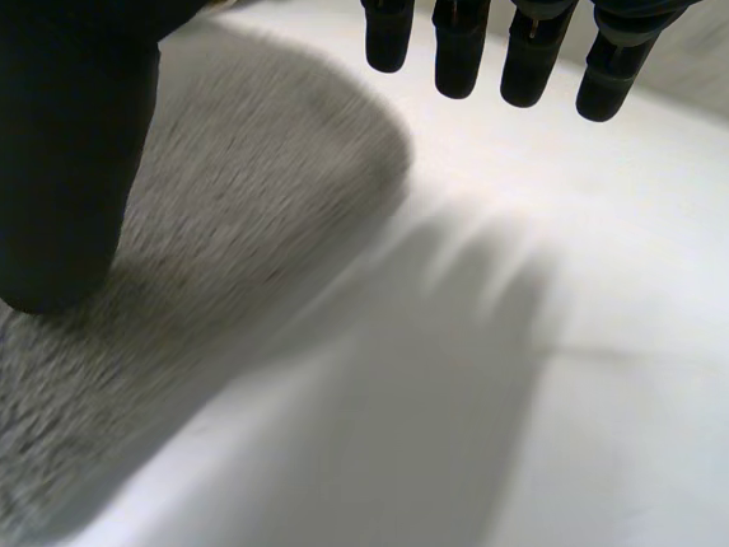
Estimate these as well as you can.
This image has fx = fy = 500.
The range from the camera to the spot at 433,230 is 231 mm.
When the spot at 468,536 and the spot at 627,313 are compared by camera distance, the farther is the spot at 627,313.
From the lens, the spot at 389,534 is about 126 mm away.
